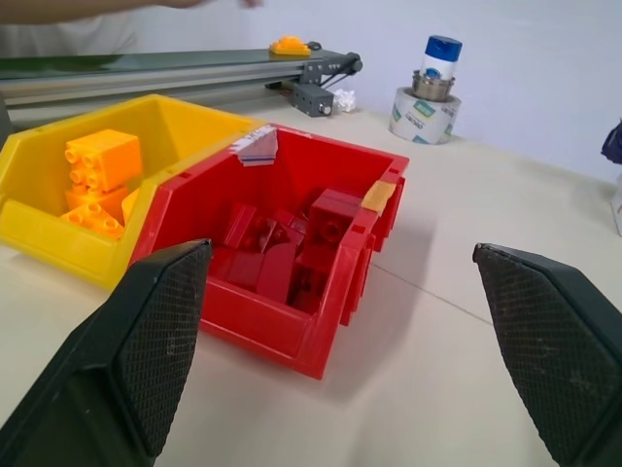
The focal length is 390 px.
Input: What distance is the spot at pixel (507,322) from the camera at in inches? A rough figure will do.
Output: 3 inches
Input: What distance is the spot at pixel (240,177) from the camera at in inches? A rough figure will do.
Output: 11 inches
Input: What distance is the spot at pixel (263,267) from the camera at in inches? A rough figure will do.
Output: 9 inches
Input: What distance is the spot at pixel (355,386) from the camera at in inches? A rough figure will do.
Output: 8 inches
Input: What distance is the spot at pixel (397,340) from the camera at in inches? A rough figure will do.
Output: 10 inches
Input: What distance is the spot at pixel (423,259) from the camera at in inches? A rough figure will do.
Output: 12 inches
Input: Could you estimate how far the spot at pixel (181,113) is from the camera in inches? A rough figure will do.
Output: 13 inches
Input: need distance the spot at pixel (263,267) to the spot at pixel (423,259)
Measure in inches. A rough figure will do.
Output: 6 inches
